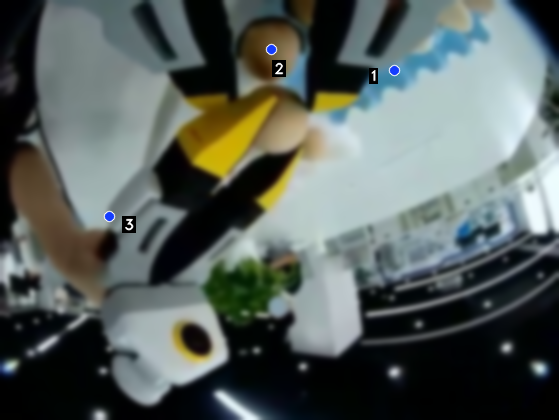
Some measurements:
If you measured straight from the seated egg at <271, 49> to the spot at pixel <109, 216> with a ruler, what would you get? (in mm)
128 millimeters
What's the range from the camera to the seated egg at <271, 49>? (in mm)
92 millimeters
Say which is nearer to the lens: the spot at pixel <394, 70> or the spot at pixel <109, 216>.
the spot at pixel <109, 216>
